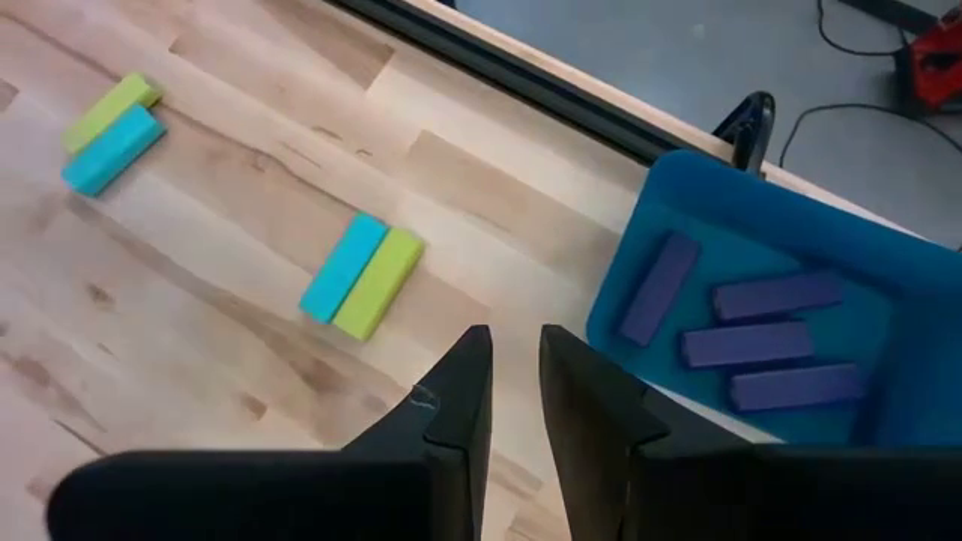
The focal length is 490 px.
Q: Which side of the yellow-green block @ (385, 272) needs a block so the cyan-blue block @ (131, 134) can't slide sideways into it, left or right, from the camera's view? Return JSON.
A: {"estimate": "left"}
Q: With x increasing to the right across the image, is the x-coordinate of the yellow-green block @ (385, 272) greater than that of the purple block @ (677, 260)? Return JSON.
A: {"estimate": "no"}
Q: Suppose the robot is aiming for the cyan-blue block @ (131, 134) but is positioned above the purple block @ (677, 260) by mistake. To fix this, should it move right or left? Return JSON.
A: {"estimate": "left"}
Q: In a top-to-bottom list of what's in the photo, would the cyan-blue block @ (131, 134) be placed ahead of the yellow-green block @ (385, 272)? Return JSON.
A: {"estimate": "yes"}
